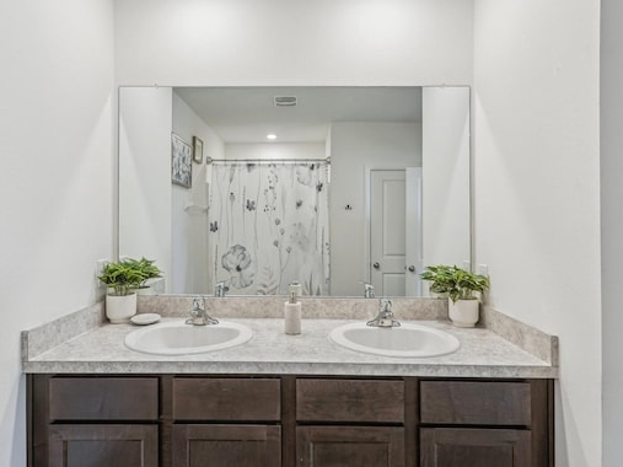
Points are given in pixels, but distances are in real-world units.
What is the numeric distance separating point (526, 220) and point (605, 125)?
45 cm

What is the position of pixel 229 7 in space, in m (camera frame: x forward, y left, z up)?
(1.93, 0.41, 1.12)

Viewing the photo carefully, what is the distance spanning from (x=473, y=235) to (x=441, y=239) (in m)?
0.15

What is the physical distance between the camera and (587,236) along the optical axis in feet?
3.84

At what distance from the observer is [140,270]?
187cm

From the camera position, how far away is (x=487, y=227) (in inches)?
71.9

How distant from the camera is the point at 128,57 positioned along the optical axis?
75.7 inches

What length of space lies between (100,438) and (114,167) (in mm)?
1235

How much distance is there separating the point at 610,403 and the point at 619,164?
0.67 metres

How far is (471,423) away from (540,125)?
1047 mm

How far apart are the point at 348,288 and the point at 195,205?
894mm

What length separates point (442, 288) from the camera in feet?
6.11

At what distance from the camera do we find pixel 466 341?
1.61m

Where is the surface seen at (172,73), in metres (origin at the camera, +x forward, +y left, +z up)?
(1.94, 0.70, 0.81)

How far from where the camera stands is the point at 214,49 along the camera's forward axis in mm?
1932

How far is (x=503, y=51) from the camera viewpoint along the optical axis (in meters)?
1.66

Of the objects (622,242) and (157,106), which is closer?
(622,242)

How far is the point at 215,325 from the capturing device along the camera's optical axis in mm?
1795

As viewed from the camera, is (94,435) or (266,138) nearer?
(94,435)

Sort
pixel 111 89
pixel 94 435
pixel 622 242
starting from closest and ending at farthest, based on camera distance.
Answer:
pixel 622 242, pixel 94 435, pixel 111 89

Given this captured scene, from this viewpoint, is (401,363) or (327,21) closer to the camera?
(401,363)

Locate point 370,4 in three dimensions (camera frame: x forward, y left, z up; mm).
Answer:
(1933, -287, 1126)

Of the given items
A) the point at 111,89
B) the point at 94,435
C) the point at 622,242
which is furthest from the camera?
the point at 111,89
